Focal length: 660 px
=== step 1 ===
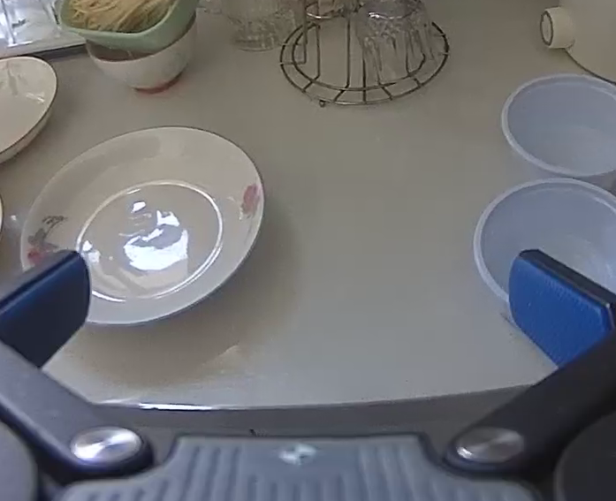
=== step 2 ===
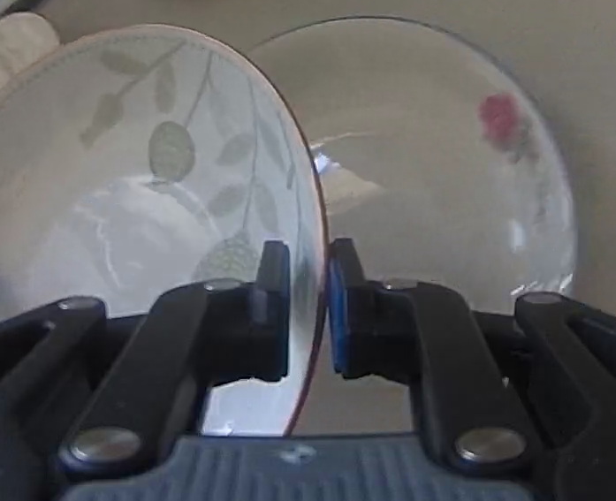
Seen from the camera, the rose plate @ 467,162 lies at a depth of twenty-six centimetres.
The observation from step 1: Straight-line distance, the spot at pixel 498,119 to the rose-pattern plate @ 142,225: thirty-two centimetres.
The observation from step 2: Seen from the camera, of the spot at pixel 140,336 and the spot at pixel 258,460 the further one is the spot at pixel 140,336.
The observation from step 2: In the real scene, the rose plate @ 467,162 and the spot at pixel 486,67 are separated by four centimetres, point to point.
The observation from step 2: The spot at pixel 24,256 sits twenty-one centimetres from the camera.
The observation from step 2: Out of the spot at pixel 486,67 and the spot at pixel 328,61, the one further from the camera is the spot at pixel 328,61.
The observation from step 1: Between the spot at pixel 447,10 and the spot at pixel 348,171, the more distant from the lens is the spot at pixel 447,10.
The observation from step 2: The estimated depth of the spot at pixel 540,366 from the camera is eight centimetres.
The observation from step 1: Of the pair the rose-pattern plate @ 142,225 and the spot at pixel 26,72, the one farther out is the spot at pixel 26,72.
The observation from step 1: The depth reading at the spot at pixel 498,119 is fifty-five centimetres.
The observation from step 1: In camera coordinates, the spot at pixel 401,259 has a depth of forty-eight centimetres.
